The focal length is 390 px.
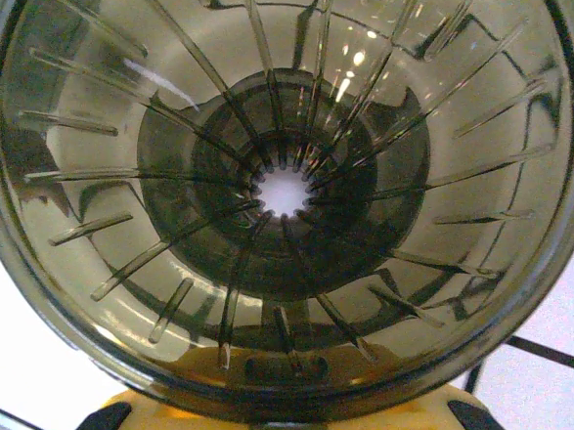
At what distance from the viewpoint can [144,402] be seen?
6.3 cm

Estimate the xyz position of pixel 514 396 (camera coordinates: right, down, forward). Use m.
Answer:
(0.079, 0.063, 0.133)

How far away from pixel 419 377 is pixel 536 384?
0.100m

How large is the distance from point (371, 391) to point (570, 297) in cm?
11.1

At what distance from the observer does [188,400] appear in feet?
0.208

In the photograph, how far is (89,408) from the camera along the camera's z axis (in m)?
0.149

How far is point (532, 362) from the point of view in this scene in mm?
133

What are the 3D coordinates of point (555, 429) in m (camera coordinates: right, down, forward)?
(0.091, 0.072, 0.131)

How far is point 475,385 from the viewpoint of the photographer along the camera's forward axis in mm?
135

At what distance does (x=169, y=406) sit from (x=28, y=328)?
0.427ft

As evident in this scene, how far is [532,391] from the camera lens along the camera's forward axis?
13.2 centimetres

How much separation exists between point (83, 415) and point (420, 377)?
144 millimetres

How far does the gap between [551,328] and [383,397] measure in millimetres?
105

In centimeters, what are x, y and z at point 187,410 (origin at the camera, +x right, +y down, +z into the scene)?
(-1.7, 3.3, 6.4)

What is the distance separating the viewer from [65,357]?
0.153 meters

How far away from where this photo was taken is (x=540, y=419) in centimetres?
13.1

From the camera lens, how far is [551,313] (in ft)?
0.441
